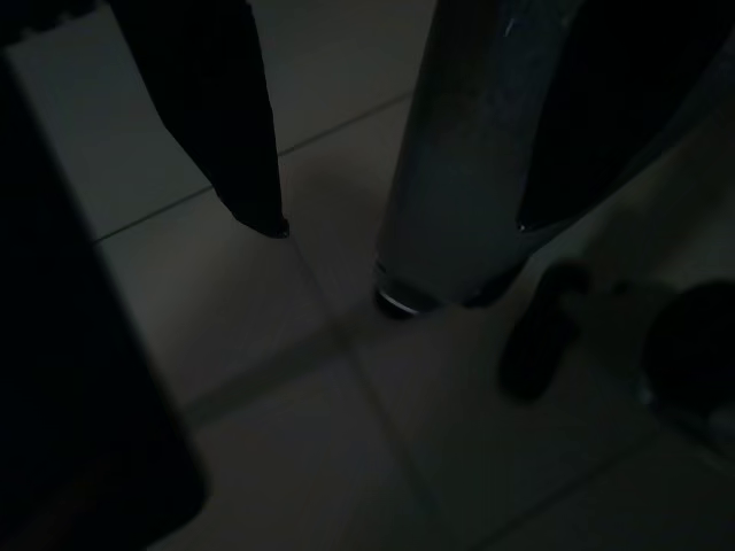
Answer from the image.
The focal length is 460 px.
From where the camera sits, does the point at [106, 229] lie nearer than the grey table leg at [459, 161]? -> No.
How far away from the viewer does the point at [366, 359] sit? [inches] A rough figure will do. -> Its depth is about 22 in.
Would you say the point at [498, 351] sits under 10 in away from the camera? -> No.
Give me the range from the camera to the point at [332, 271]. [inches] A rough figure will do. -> Estimated at 23 in.
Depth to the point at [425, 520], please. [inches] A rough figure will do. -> The point at [425, 520] sits about 21 in away.
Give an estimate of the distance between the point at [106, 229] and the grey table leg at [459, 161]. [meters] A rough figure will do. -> Straight line: 0.58 m.
